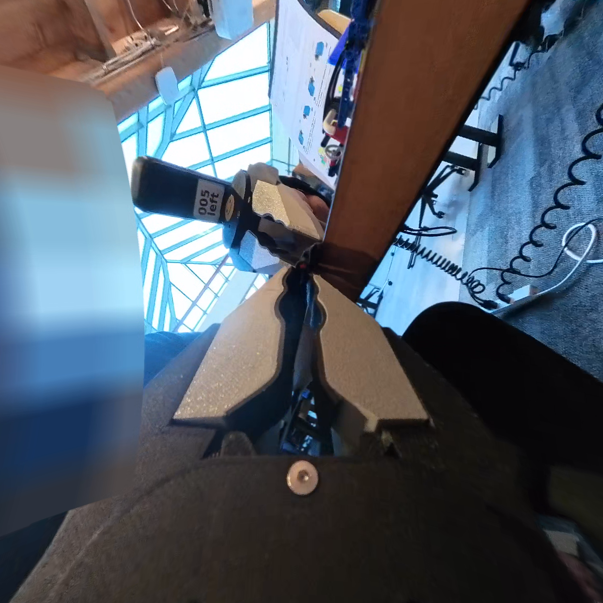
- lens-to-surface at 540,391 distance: 277 mm
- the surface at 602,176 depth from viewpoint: 838 mm
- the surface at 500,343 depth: 327 mm
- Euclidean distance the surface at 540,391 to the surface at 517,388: 20 mm
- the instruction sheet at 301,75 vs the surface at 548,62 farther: the surface at 548,62
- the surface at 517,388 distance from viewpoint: 285 mm
